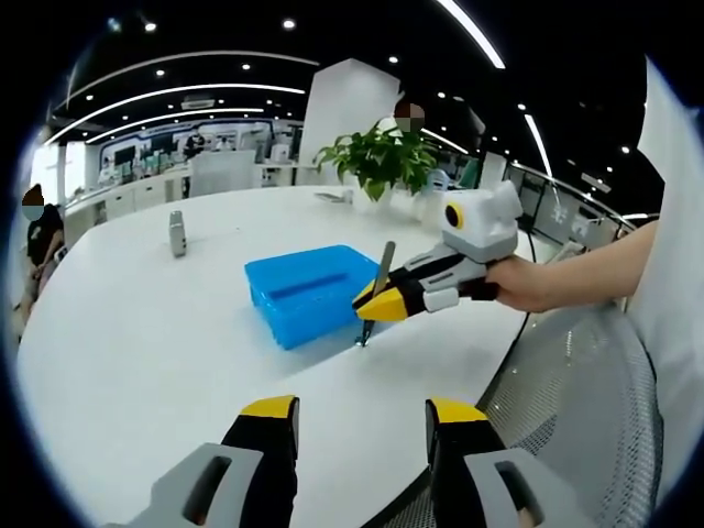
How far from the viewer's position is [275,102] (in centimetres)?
329.4

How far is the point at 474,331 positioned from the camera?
12.46 inches

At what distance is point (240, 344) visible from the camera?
8.92 inches

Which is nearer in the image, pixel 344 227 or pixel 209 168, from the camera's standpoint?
pixel 344 227

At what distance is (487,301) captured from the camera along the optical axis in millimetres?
400

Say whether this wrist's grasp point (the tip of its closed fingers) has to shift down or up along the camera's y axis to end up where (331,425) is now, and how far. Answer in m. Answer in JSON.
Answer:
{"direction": "down", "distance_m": 0.062}

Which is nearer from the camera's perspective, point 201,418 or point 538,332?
point 201,418

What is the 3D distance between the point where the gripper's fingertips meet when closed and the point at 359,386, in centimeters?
10.7

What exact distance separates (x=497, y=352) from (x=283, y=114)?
5.09 m

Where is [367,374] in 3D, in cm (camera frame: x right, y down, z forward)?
(0.4, 9.2, 22.9)

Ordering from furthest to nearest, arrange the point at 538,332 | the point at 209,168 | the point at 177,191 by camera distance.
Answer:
the point at 177,191, the point at 209,168, the point at 538,332

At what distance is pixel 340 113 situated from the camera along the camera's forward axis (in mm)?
2389

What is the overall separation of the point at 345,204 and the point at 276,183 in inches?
127.57

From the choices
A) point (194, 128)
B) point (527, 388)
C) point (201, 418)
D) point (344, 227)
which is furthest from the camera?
point (194, 128)

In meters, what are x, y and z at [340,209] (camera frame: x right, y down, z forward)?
(-0.081, -0.266, 0.775)

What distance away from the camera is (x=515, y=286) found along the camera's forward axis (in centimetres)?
20.4

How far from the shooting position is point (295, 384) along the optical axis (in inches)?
7.96

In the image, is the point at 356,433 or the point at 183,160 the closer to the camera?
the point at 356,433

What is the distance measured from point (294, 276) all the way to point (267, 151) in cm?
400.0

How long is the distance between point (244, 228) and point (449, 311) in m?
0.50

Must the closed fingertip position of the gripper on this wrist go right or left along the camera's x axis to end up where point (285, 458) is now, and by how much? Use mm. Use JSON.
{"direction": "left", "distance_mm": 30}

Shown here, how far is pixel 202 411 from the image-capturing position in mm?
148

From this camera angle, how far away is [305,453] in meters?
0.14

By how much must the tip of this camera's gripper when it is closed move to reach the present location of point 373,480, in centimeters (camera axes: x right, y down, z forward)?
(0.4, 9.3, 1.8)

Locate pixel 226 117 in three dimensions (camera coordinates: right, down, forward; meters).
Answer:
(-2.699, -3.313, 3.020)

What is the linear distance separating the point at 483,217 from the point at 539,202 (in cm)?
524.0

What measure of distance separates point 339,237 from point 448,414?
1.648 feet
